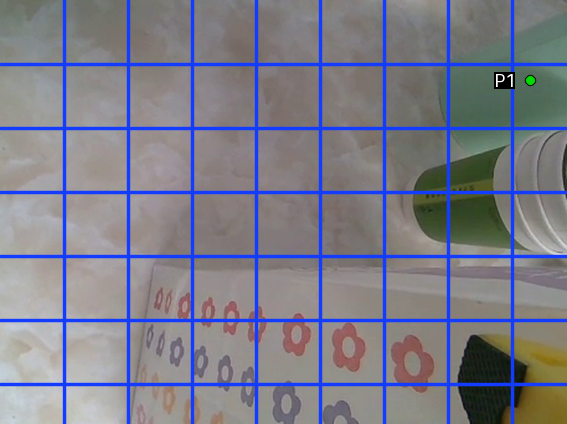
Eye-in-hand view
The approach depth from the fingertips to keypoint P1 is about 32.0 cm.
